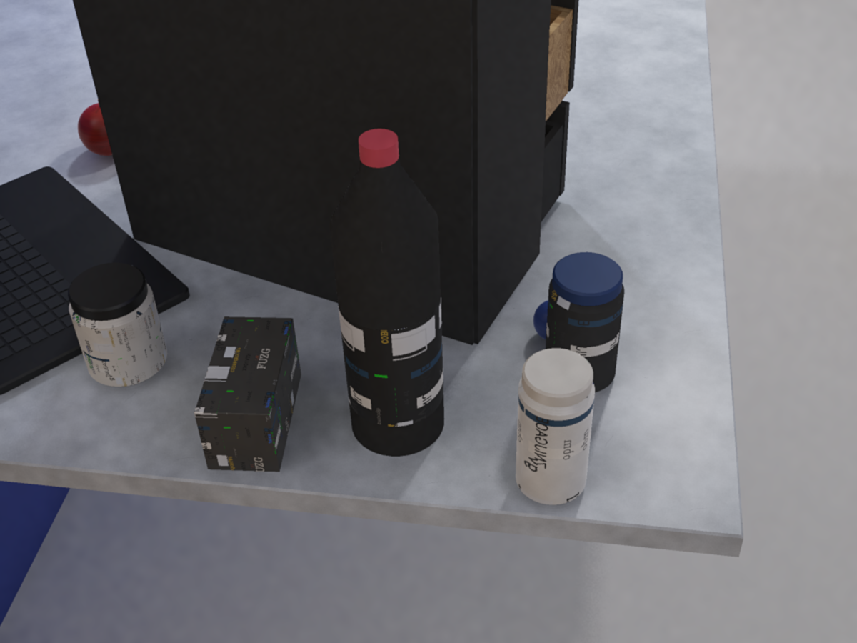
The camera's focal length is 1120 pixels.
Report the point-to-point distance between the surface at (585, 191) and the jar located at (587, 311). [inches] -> The jar located at (587, 311) lies at a distance from the surface at (585, 191) of about 14.2 in.
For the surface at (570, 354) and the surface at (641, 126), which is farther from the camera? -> Measured from the camera, the farther of the surface at (570, 354) and the surface at (641, 126) is the surface at (641, 126).
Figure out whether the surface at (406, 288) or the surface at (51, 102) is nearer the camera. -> Weighing the surface at (51, 102) against the surface at (406, 288) for camera distance, the nearer is the surface at (406, 288).
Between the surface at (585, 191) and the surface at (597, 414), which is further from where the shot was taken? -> Between the surface at (597, 414) and the surface at (585, 191), the one lying at greater depth is the surface at (585, 191).
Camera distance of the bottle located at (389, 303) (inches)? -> The bottle located at (389, 303) has a depth from the camera of 35.4 in.
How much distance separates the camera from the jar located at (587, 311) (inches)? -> The jar located at (587, 311) has a depth from the camera of 39.3 in.
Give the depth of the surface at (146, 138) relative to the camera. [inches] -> As far as I can tell, the surface at (146, 138) is 45.8 in from the camera.
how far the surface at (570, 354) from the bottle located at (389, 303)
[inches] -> The vector from the surface at (570, 354) to the bottle located at (389, 303) has a length of 6.1 in.
